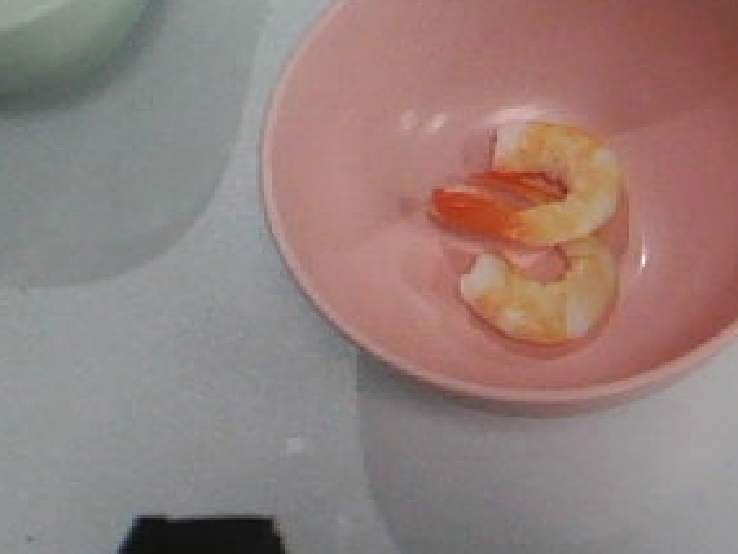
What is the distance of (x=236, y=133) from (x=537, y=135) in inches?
3.62

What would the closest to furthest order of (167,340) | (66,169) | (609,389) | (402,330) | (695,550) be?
(609,389) < (695,550) < (402,330) < (167,340) < (66,169)

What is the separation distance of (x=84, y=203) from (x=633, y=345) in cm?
16.5

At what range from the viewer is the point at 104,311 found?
1.197 ft

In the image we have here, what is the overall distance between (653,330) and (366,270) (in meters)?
0.076

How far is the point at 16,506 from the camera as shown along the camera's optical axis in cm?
34.2

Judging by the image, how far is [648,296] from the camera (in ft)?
1.089

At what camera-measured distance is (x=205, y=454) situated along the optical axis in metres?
0.341

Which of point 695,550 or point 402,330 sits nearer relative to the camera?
point 695,550

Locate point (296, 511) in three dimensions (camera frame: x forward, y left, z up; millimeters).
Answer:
(330, 18, -60)

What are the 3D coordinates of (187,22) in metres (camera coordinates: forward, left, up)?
(0.407, 0.056, 0.079)

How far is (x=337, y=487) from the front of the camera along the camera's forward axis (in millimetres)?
332

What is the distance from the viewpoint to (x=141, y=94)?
0.397 m

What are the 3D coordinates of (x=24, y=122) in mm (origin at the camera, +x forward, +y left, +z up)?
(397, 102, 46)

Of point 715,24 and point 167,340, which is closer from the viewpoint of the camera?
point 715,24

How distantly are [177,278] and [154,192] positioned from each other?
1.17 inches

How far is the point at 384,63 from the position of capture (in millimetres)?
338

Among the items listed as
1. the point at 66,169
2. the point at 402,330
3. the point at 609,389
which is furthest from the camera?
the point at 66,169

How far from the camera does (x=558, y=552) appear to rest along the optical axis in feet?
1.034

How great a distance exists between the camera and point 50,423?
35.2 cm

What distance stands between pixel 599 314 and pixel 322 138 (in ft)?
0.279

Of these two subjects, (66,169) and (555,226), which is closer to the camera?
(555,226)
